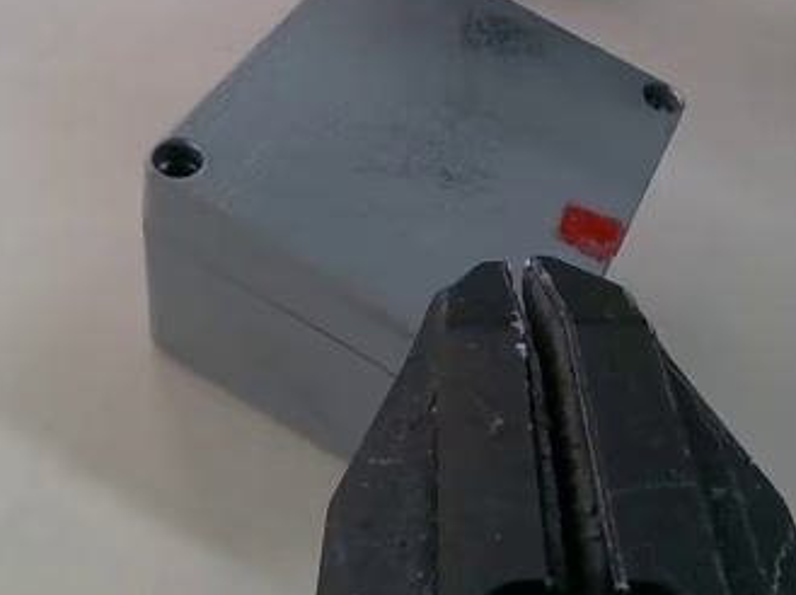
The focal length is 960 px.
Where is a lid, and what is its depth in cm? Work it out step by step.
Position in the image: (427, 110)
Opposite edges: (243, 61), (600, 270)
Size in pixels = √((600 - 243)² + (270 - 61)²) = 414 px
True size ≈ 6.8 cm
Distance = focal length × true size / size in pixels = 960 × 6.8 / 414 = 15.8 cm
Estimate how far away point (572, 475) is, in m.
0.07
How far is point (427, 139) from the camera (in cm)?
15.9
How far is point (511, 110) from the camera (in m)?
0.17
